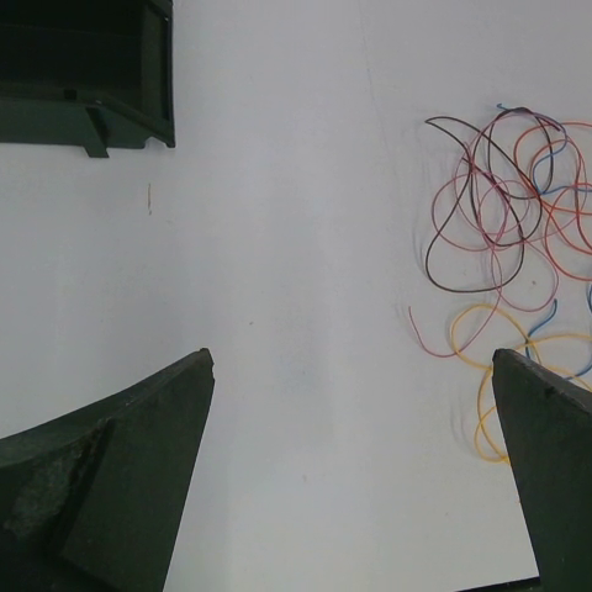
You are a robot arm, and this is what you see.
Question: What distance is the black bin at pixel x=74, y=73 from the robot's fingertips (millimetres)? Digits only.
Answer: 366

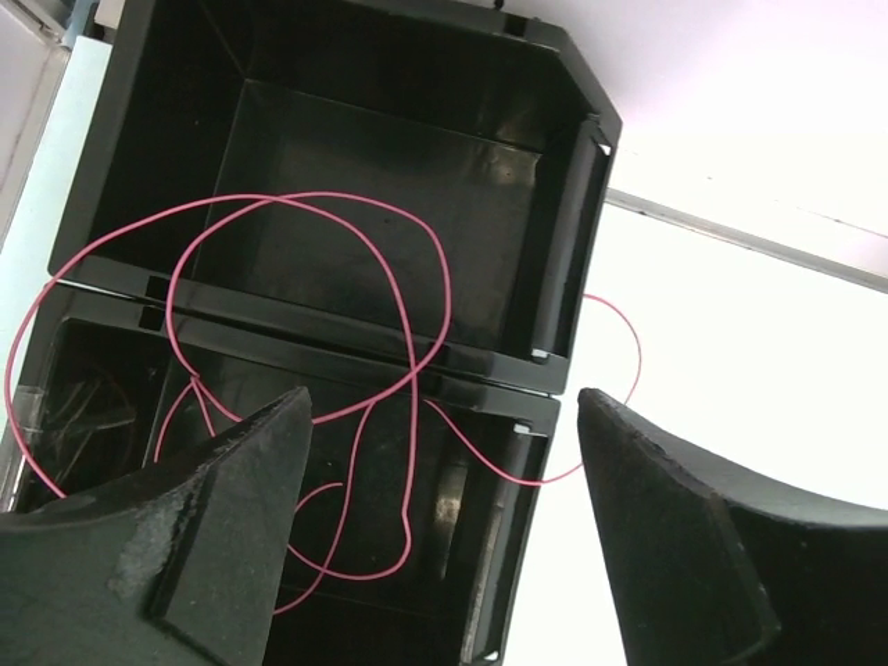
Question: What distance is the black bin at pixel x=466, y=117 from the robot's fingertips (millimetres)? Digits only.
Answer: 146

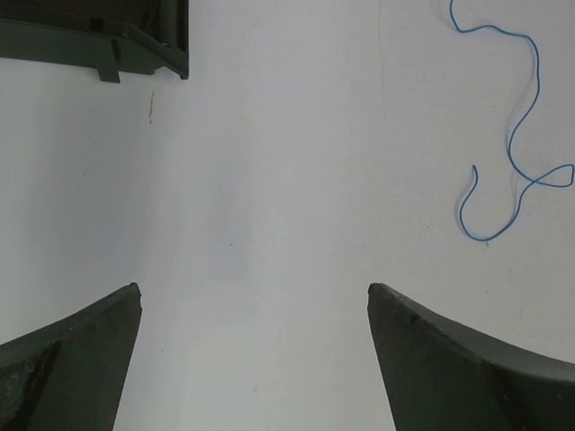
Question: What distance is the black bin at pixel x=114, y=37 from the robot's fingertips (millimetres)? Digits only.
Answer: 187

